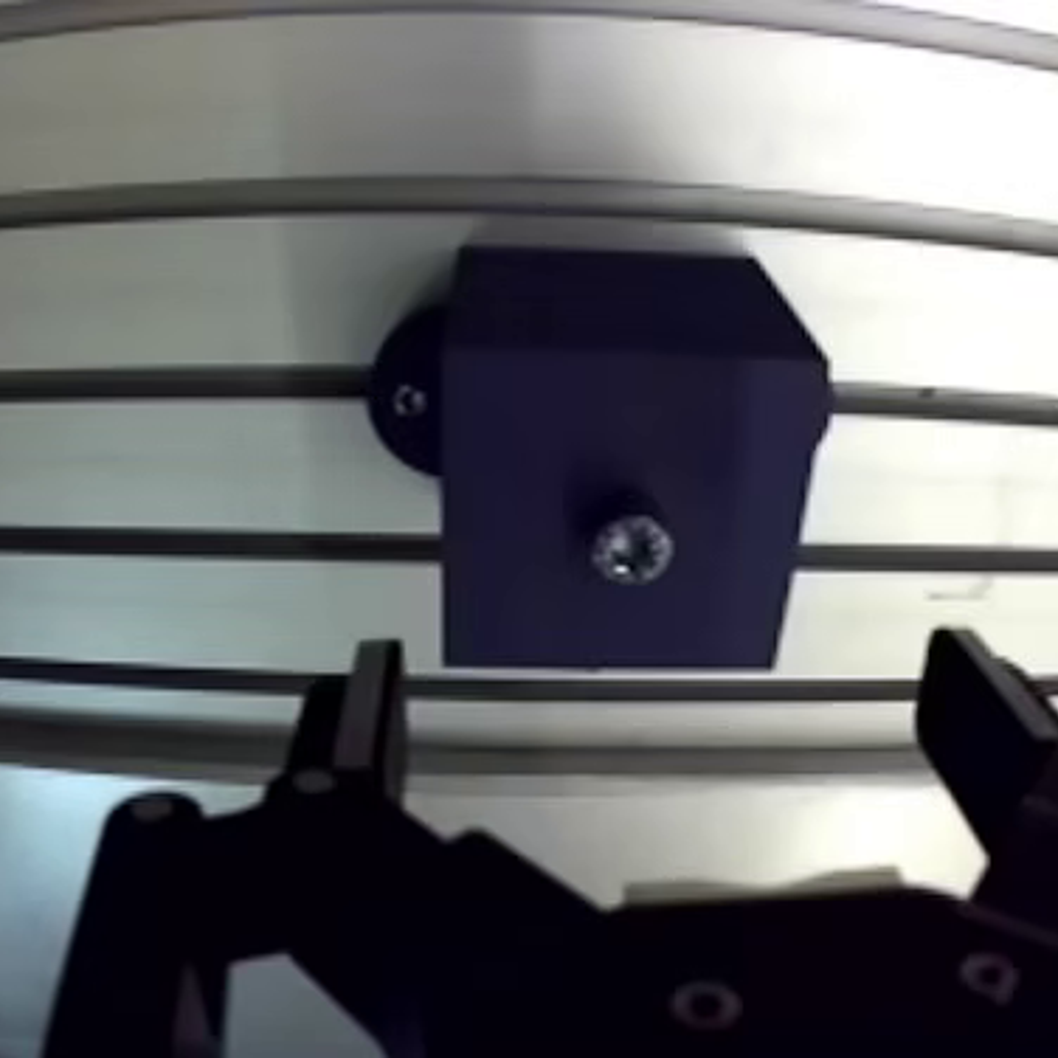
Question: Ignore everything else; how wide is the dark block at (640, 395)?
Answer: Around 7.3 cm across.

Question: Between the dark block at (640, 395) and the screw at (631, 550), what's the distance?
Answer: Approximately 3.1 cm.

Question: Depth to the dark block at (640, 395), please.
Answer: Estimated at 20.2 cm.

